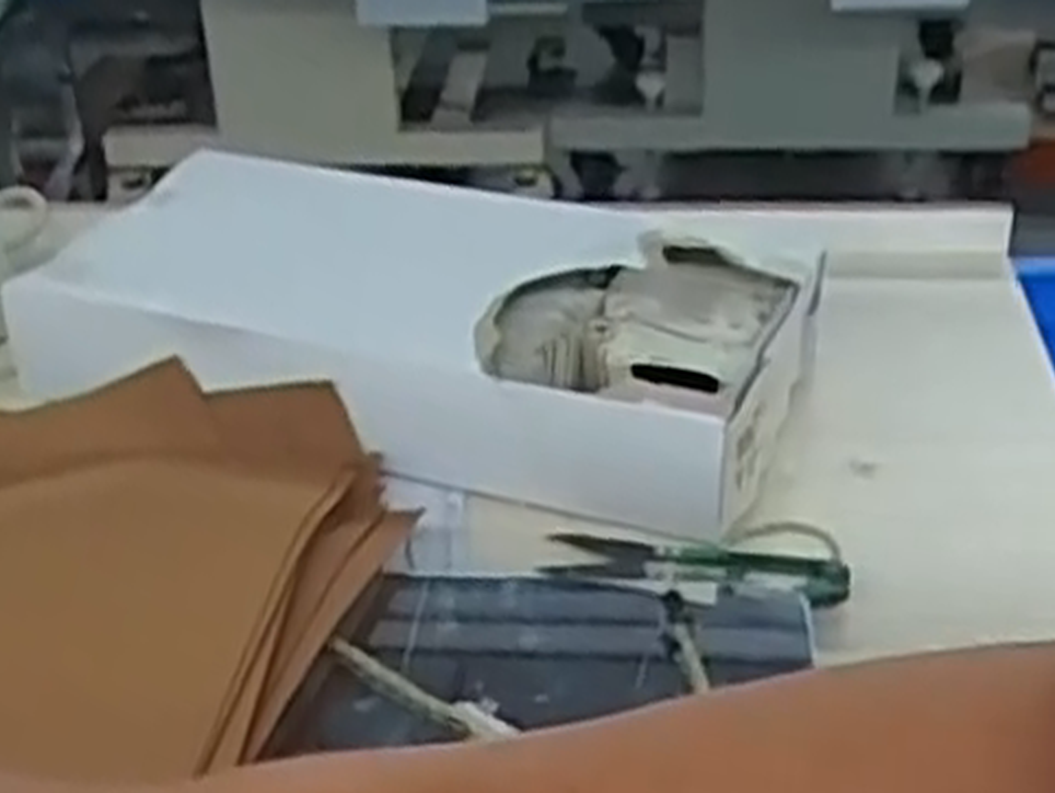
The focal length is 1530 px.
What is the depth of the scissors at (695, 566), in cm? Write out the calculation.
Edge pixels: (547, 566), (848, 595)
Actual size parallel to the image plane: about 10.5 cm
Apparent size = sqrt((848 - 547)^2 + (595 - 566)^2) = 302 px
Depth = focal length * actual size / apparent size = 1530 * 10.5 / 302 = 53.2 cm
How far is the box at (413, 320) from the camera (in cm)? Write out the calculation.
Edge pixels: (5, 283), (785, 414)
Actual size parallel to the image plane: about 33.2 cm
Apparent size = sqrt((785 - 5)^2 + (414 - 283)^2) = 791 px
Depth = focal length * actual size / apparent size = 1530 * 33.2 / 791 = 64.2 cm
